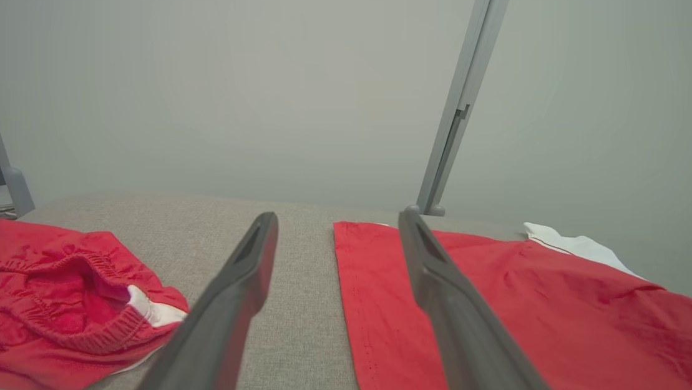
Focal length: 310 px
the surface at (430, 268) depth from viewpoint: 0.081 m
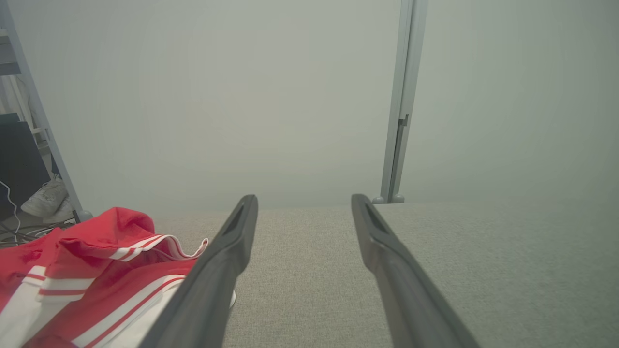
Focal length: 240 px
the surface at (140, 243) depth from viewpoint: 0.209 m
